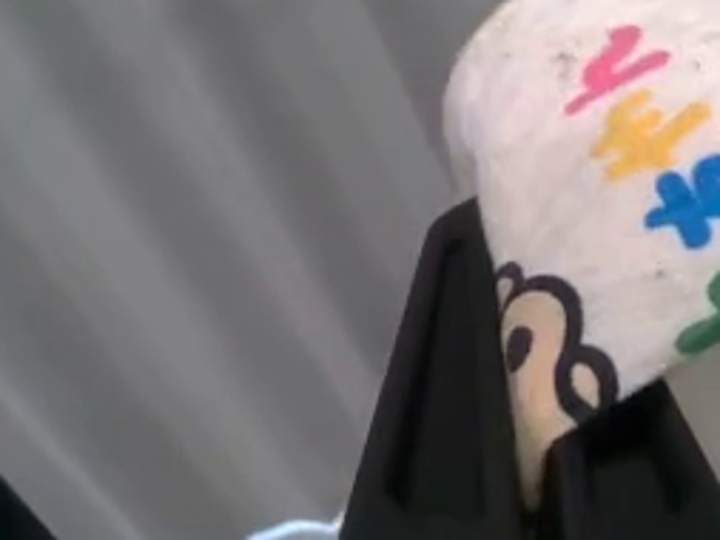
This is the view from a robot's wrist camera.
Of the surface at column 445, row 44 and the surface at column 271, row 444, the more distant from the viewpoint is the surface at column 271, row 444.
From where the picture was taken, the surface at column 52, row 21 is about 1.12 meters away.
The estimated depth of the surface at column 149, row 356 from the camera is 1.34 meters.
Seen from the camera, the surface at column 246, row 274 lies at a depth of 1.31 meters.
